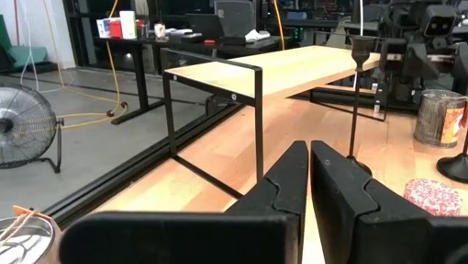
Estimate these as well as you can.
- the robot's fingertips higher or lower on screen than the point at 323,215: higher
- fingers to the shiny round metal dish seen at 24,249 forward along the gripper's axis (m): 0.125
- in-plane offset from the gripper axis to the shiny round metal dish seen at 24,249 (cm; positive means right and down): -26.0, 17.9
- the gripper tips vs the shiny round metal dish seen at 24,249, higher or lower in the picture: higher
